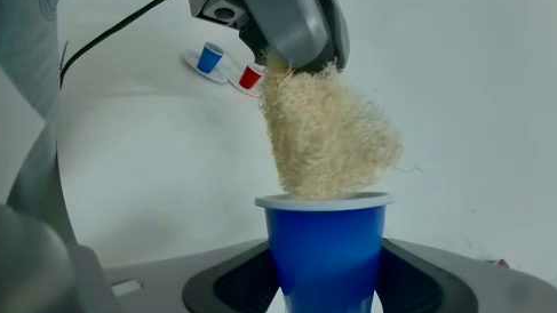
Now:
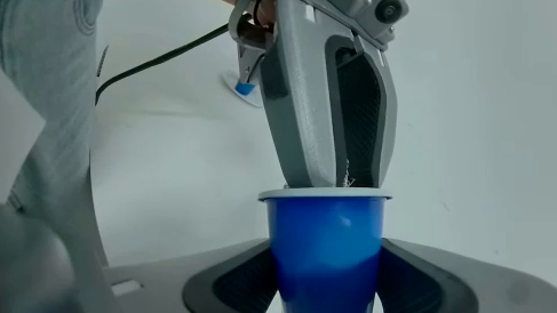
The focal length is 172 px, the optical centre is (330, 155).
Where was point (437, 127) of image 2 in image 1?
[406, 91]
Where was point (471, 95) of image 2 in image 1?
[439, 59]
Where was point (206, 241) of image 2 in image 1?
[176, 215]
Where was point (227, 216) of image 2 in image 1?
[195, 190]
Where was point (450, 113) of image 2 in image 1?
[418, 77]
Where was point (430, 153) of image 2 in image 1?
[401, 118]
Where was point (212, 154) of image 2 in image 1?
[177, 131]
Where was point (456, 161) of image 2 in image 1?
[428, 124]
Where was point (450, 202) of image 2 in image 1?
[424, 165]
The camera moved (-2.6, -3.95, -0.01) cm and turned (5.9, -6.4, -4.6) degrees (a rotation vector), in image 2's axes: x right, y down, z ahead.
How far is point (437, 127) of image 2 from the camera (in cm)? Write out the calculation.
Same point in image 1: (406, 91)
Lens distortion: too large to triangulate
Depth by eye: about 48.9 cm
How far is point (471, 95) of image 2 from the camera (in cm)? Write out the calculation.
Same point in image 1: (439, 59)
Lens distortion: too large to triangulate
Depth by eye: about 43.4 cm
